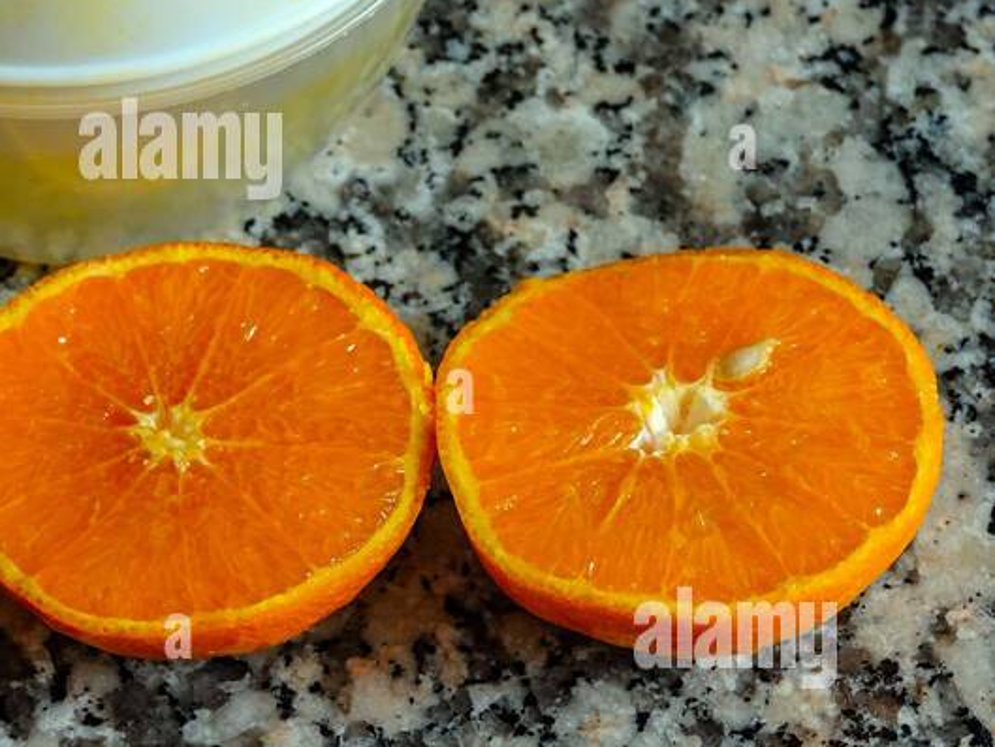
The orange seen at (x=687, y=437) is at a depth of 57.3 cm.
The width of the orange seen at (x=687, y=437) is 7.2 cm.
